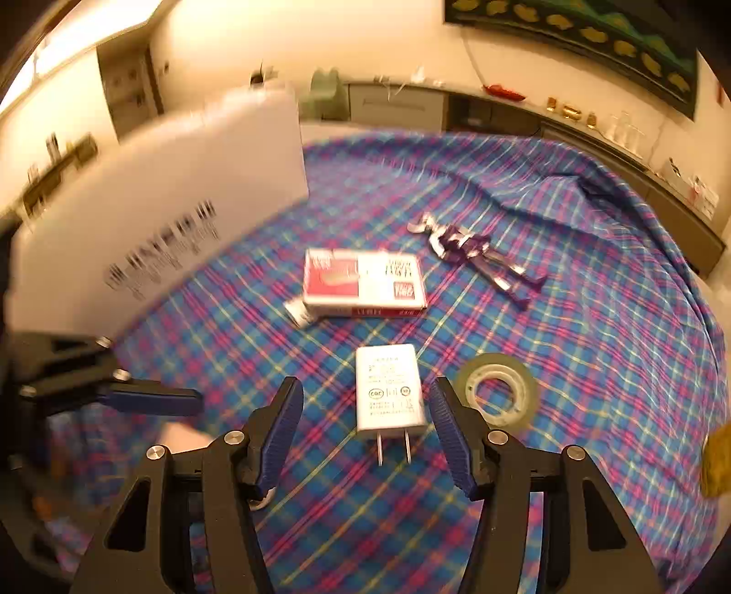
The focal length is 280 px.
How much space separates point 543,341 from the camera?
0.152 meters

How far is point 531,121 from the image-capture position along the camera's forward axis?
1.013 meters

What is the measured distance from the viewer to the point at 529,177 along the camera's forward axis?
0.297m

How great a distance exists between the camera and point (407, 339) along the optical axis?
6.37 inches

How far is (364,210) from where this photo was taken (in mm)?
247

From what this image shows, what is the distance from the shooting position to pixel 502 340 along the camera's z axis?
15.8 centimetres

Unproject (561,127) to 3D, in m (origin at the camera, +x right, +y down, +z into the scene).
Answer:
(0.844, -0.787, 0.797)

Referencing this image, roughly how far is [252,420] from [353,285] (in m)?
0.099

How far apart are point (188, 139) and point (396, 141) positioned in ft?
0.842

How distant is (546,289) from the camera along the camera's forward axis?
0.178 m

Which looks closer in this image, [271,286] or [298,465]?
[298,465]

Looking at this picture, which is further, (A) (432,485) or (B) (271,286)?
(B) (271,286)

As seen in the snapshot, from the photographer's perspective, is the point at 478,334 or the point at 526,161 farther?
the point at 526,161

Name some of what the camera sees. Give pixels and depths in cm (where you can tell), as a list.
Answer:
- small white tube (299, 315): 17.0 cm
- low cabinet (503, 119): 112.5 cm
- clear tape roll (521, 393)
- white plug charger (389, 393): 12.2 cm
- white printed box (174, 220): 16.4 cm

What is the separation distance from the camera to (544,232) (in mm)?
221

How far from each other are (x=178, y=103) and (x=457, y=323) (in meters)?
4.369

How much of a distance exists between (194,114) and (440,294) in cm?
22.8

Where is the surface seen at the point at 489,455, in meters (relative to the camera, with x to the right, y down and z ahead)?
(0.037, 0.043, 0.069)
